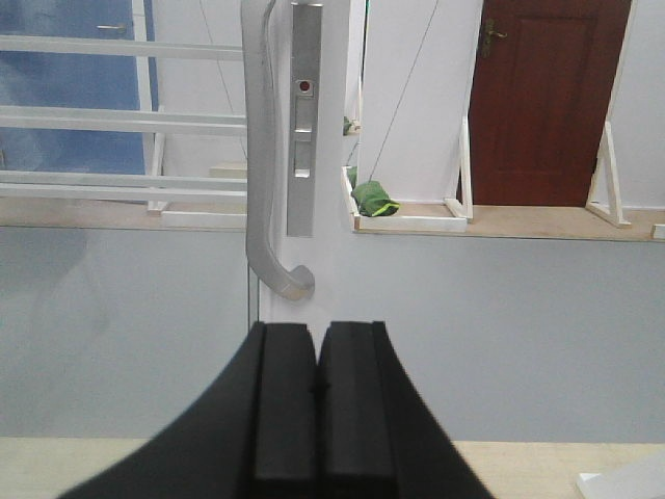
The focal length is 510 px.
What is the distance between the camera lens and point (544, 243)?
2.777 meters

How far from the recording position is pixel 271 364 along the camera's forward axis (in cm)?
9.8

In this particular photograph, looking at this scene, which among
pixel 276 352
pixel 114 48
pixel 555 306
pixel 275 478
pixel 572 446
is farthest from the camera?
pixel 555 306

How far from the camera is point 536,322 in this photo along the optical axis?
78.03 inches

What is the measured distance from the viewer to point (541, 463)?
1.292m

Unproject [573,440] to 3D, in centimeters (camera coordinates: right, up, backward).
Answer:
(67.1, -57.3, -139.5)

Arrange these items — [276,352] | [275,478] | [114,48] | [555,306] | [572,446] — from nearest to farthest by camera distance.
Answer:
[275,478], [276,352], [114,48], [572,446], [555,306]

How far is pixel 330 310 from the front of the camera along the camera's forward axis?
548mm

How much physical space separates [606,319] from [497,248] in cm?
72.4

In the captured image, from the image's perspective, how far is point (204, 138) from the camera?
49.1cm

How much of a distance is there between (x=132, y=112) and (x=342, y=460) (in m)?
0.475

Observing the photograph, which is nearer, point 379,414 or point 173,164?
point 379,414

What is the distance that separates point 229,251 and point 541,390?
1.392 meters

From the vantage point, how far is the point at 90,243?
54.7 centimetres

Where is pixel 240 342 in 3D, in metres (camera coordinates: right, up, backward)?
(-0.091, -0.131, -0.579)

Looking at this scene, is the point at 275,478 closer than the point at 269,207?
Yes

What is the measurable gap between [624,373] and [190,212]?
1694mm

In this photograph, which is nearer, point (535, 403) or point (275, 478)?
point (275, 478)

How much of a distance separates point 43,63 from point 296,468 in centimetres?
52.8

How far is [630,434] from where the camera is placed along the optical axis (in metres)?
1.424

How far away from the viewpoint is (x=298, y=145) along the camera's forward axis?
48.4 cm

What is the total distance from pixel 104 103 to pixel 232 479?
0.491 m

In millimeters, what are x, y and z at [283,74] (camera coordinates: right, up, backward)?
(-35, 136, -465)
